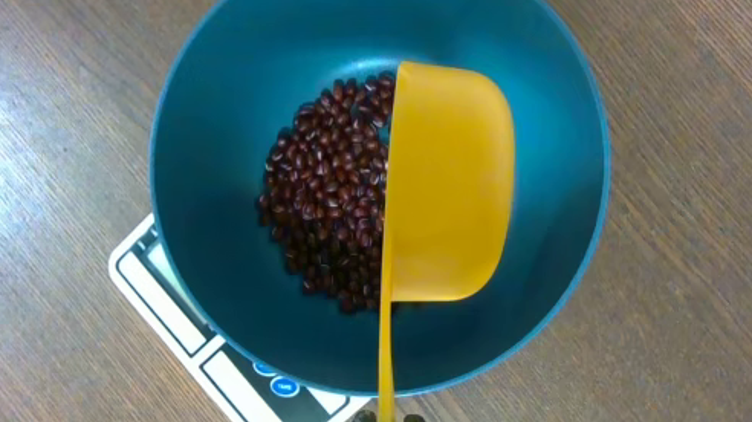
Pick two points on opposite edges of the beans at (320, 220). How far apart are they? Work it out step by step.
True size ≈ 10.0 cm
Endpoints: (315, 295), (329, 89)
Size in pixels = √((329 - 315)² + (295 - 89)²) = 206 px
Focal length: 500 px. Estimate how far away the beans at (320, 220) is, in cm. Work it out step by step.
Distance from the camera = focal length · true size / size in pixels = 500 · 10.0 / 206 = 24.3 cm
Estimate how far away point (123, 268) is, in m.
0.27
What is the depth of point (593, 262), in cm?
27.8
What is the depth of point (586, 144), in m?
0.18
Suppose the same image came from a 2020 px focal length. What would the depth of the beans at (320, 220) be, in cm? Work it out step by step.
Distance from the camera = focal length · true size / size in pixels = 2020 · 10.0 / 206 = 98.1 cm
